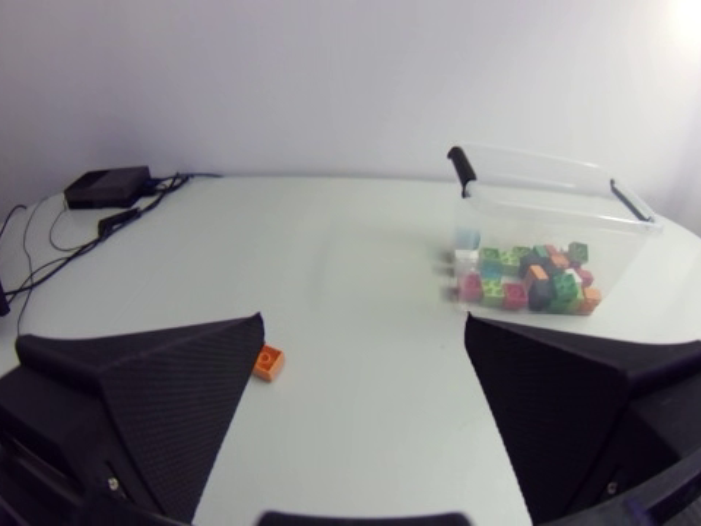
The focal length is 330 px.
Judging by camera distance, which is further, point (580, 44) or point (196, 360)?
point (580, 44)

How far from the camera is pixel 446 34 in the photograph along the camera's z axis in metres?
0.53

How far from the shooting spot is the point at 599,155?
66.4 centimetres

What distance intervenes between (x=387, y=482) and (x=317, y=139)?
25.82 inches

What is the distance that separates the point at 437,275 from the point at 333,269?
15.5cm

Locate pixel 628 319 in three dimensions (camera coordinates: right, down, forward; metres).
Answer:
(0.443, 0.101, 0.388)

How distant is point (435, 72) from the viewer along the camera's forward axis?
23.07 inches

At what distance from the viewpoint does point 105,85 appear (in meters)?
0.58

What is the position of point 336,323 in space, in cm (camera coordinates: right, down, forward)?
(-1.8, 7.6, 40.9)

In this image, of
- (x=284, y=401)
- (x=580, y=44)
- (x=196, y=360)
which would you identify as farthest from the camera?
(x=580, y=44)

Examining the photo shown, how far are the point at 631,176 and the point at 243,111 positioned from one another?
106.9 centimetres

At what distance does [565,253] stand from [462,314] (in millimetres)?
158

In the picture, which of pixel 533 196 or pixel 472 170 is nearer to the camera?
pixel 472 170

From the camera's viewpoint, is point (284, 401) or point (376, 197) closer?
point (284, 401)

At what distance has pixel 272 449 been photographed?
0.918 feet

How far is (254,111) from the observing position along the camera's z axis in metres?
0.65

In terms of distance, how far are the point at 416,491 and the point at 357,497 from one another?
54mm

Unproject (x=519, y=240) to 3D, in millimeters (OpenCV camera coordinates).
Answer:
(186, -23, 331)

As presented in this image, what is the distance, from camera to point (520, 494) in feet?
0.75

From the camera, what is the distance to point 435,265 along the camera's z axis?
0.50 m

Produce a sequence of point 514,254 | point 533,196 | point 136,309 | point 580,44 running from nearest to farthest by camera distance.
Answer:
1. point 514,254
2. point 136,309
3. point 533,196
4. point 580,44

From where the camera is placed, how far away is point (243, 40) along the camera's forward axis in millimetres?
549

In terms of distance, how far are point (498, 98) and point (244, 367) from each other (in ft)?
2.42
